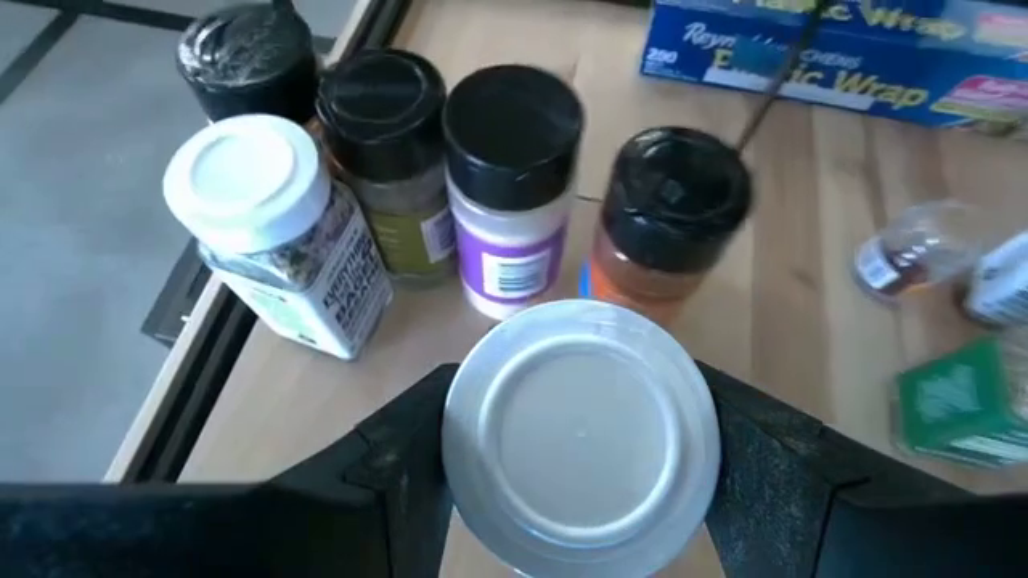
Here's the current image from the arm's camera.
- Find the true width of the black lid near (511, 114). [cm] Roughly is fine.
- Around 4 cm.
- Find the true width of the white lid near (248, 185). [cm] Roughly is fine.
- Around 4 cm.
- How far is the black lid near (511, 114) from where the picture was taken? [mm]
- Around 159 mm.
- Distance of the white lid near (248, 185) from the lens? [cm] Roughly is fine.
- Around 15 cm.
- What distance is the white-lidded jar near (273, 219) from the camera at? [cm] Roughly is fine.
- Around 15 cm.
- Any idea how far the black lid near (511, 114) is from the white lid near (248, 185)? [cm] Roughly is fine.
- Around 8 cm.
